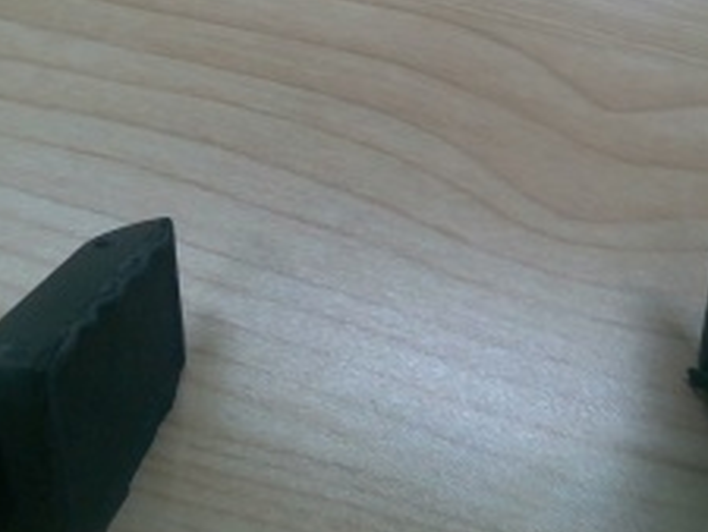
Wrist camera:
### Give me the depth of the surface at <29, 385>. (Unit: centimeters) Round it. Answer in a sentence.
The range from the camera to the surface at <29, 385> is 6 cm.

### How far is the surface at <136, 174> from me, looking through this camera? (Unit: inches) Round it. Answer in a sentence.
The surface at <136, 174> sits 5 in from the camera.

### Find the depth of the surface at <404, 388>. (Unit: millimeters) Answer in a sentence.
Seen from the camera, the surface at <404, 388> lies at a depth of 107 mm.

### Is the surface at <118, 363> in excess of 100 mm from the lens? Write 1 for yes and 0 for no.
0

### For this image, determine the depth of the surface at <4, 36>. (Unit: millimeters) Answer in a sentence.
The distance from the camera to the surface at <4, 36> is 137 mm.

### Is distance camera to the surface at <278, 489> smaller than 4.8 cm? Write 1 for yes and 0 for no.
0

